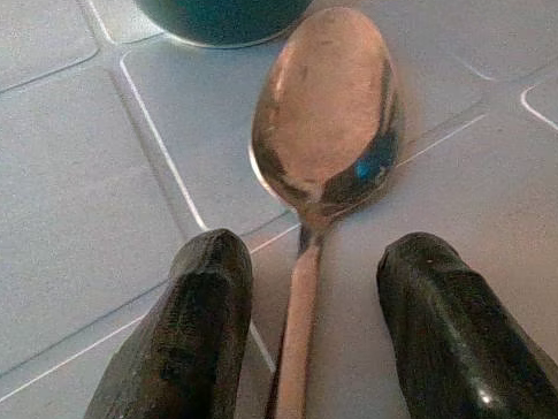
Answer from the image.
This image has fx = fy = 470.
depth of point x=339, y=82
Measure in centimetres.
13.4 cm
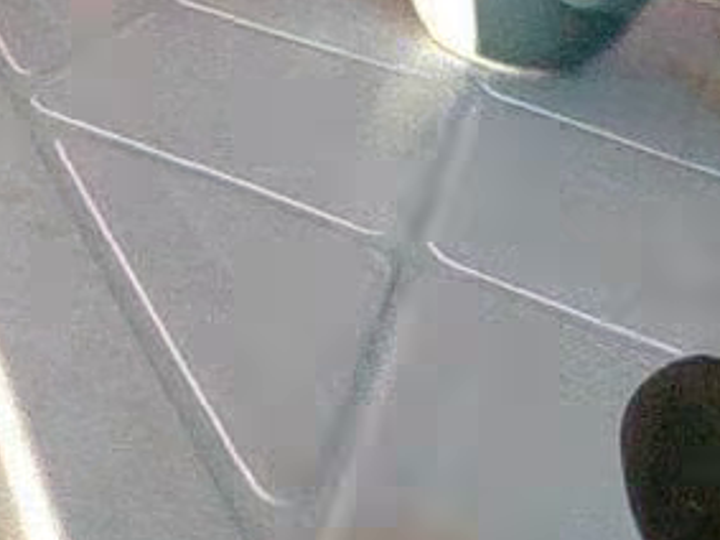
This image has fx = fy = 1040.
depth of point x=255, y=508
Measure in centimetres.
14.4 cm
